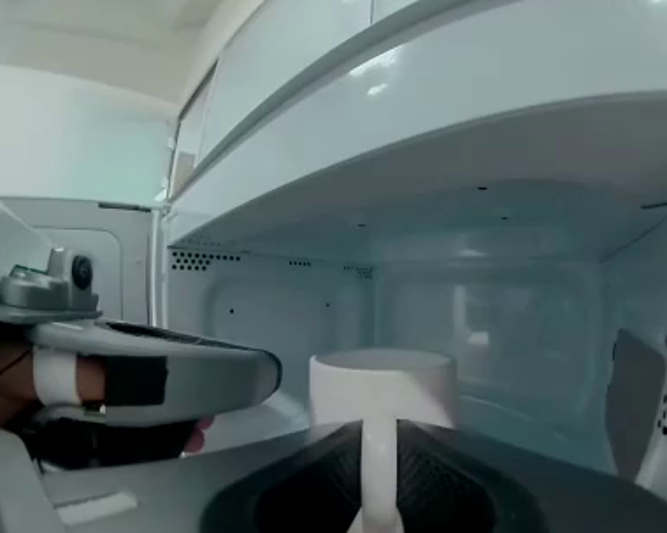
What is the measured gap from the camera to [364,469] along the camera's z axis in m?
0.088

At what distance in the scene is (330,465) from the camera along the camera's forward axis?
0.251 ft

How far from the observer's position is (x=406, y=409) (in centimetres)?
9.7

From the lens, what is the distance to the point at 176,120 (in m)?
2.458

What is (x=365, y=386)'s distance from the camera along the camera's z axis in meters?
0.103

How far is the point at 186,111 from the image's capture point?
227.6 centimetres

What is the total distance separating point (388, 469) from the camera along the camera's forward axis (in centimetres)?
8.5

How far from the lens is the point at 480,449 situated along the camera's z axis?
0.060m
